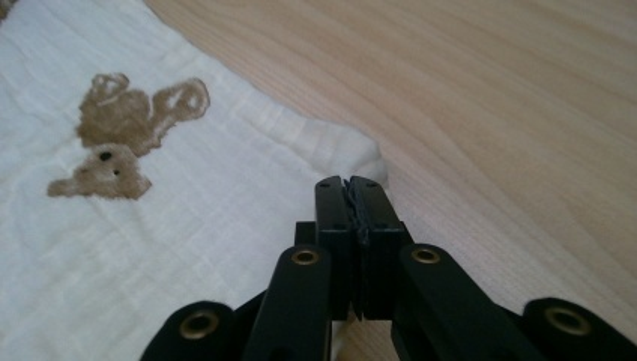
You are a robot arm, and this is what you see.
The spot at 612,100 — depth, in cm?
15.0 cm
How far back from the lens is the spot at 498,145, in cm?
14.2 cm
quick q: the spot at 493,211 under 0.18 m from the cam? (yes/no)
Yes
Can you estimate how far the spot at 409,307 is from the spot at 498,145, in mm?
107 mm
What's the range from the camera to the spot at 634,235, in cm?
12.3 cm
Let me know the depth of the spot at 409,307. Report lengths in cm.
6.4 cm
